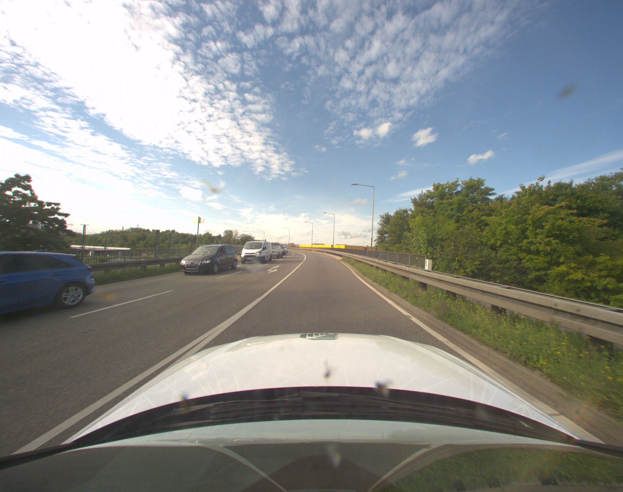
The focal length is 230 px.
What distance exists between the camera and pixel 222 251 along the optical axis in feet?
47.6

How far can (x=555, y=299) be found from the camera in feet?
8.98

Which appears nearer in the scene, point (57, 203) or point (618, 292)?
point (618, 292)

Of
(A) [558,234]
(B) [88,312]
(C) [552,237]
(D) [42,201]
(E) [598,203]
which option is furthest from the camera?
(E) [598,203]

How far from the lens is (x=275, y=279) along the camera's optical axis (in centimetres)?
1067

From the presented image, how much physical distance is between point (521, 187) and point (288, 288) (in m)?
14.6

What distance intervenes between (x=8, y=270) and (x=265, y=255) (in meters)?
16.1

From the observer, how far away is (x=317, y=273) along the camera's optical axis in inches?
497

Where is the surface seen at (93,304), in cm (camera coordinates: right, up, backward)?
(-586, -157, -615)

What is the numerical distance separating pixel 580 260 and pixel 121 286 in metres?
19.8

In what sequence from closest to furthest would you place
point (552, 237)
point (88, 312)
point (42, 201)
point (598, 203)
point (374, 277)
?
1. point (88, 312)
2. point (374, 277)
3. point (552, 237)
4. point (42, 201)
5. point (598, 203)

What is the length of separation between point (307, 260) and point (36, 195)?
18968mm

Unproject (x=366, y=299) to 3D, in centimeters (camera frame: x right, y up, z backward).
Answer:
(141, -153, -654)

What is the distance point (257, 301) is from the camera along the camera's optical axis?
650cm

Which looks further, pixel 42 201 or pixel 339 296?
pixel 42 201

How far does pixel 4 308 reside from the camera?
4.64 m

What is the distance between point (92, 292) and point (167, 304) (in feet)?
7.10

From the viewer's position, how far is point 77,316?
16.9ft

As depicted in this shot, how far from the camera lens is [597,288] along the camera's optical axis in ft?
35.2

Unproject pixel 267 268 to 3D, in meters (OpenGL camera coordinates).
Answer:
(-3.25, -1.60, -15.55)

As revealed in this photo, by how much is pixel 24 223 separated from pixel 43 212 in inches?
34.2

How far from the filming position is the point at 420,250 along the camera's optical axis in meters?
13.2

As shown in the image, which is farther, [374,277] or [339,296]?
[374,277]
